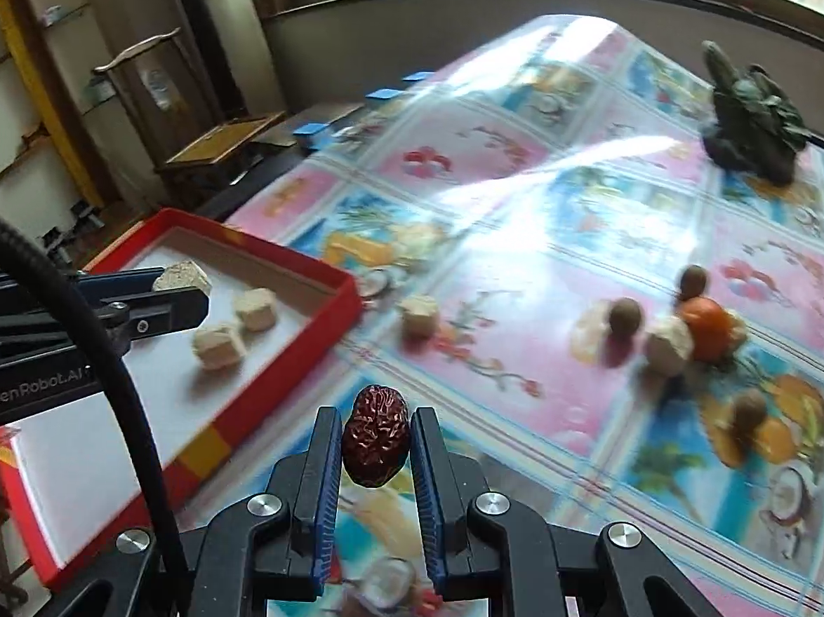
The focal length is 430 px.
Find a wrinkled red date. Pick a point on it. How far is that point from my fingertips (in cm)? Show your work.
Where the fingertips would meet: at (371, 432), depth: about 12.9 cm
Wrinkled red date: at (377, 430), depth: about 11.4 cm
Ahead = object depth - fingertip depth = 11.4 - 12.9 = -1.5 cm
Right of the fingertips: about 0.2 cm
Down from the fingertips: about -0.5 cm
Total distance = sqrt(ahead^2 + right^2 + down^2) = sqrt((-1.5)^2 + 0.2^2 + (-0.5)^2) = 1.6 cm
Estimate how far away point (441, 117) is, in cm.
40.6
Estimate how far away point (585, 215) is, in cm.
30.4
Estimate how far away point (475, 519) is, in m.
0.075
